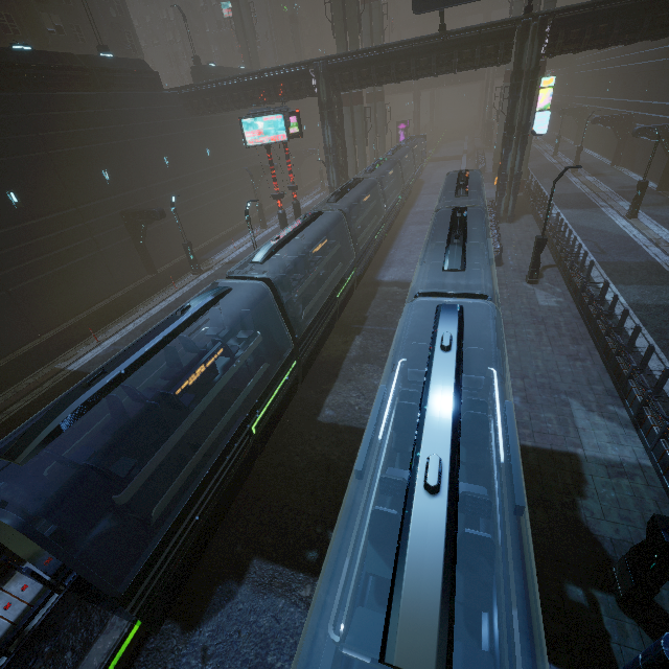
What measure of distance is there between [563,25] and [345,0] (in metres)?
19.4

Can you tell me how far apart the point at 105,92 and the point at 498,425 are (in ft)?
100

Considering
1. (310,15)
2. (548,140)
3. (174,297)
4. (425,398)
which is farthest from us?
(310,15)

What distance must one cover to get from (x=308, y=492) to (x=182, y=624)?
4427 millimetres

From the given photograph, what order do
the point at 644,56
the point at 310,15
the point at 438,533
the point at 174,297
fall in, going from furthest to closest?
1. the point at 310,15
2. the point at 644,56
3. the point at 174,297
4. the point at 438,533

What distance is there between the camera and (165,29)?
2424 inches

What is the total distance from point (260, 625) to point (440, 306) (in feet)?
29.0

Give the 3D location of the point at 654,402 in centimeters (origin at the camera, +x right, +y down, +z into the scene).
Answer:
(993, 212, 1037)

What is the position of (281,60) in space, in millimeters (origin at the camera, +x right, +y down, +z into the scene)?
(-9627, -50039, 61000)

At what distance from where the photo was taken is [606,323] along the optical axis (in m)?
13.5

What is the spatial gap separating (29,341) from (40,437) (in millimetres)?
19131

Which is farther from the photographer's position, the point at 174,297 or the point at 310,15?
the point at 310,15

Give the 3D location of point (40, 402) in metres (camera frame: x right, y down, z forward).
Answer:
(-13.01, 3.03, 14.79)

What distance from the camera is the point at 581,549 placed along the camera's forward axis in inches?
304

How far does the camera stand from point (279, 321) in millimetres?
11594

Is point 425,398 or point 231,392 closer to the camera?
point 425,398

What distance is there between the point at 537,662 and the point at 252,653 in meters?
6.05

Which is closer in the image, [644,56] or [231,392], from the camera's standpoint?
[231,392]

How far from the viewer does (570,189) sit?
31.8 meters

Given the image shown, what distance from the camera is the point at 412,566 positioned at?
3363 millimetres

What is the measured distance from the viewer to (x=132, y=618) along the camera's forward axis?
22.7 ft

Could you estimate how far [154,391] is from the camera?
8.80 metres

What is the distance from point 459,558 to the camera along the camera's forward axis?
4.57m
